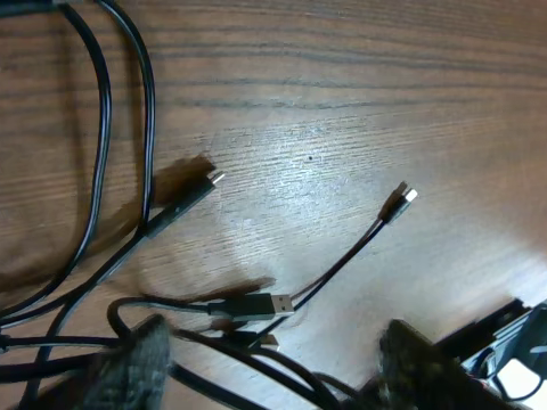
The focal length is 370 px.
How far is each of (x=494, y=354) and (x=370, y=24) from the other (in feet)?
1.609

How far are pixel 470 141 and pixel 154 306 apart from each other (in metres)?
0.227

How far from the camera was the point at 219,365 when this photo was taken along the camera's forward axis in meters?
0.236

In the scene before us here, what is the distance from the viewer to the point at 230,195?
6.82 inches

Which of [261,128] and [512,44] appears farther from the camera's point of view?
[512,44]

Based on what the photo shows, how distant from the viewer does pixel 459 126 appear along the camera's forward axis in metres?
0.237

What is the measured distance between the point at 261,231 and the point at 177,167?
61mm

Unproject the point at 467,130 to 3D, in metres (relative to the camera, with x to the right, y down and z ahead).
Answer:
(0.130, -0.050, 0.243)

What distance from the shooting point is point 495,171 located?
11.45 inches

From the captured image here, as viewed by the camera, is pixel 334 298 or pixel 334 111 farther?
pixel 334 298

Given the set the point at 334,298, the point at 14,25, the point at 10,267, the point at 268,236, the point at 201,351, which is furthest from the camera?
the point at 334,298

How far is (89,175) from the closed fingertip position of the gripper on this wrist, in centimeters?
9.2

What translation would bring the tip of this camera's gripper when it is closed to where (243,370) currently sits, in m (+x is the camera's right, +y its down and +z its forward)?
(-0.022, 0.080, 0.158)

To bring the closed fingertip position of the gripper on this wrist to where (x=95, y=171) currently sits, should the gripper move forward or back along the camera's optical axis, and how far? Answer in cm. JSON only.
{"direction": "forward", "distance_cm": 4.1}

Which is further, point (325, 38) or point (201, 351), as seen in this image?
point (201, 351)

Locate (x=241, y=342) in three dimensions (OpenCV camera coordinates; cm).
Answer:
(-2.0, 8.4, 22.7)

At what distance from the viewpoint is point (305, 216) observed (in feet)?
0.678

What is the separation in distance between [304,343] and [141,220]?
0.571 feet

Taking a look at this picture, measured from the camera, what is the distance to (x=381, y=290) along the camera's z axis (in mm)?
296

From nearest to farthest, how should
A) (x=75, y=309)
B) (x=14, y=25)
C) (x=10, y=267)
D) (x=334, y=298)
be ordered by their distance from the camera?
(x=14, y=25)
(x=10, y=267)
(x=75, y=309)
(x=334, y=298)

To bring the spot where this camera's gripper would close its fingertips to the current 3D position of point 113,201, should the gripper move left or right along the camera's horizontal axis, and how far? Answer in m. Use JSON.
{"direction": "left", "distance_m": 0.064}

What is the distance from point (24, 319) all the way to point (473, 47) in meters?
0.258

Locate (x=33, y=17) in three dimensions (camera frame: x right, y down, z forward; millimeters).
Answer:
(-68, -53, 107)

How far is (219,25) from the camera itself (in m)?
0.132

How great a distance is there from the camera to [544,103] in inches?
10.86

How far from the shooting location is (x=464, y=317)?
43.4 cm
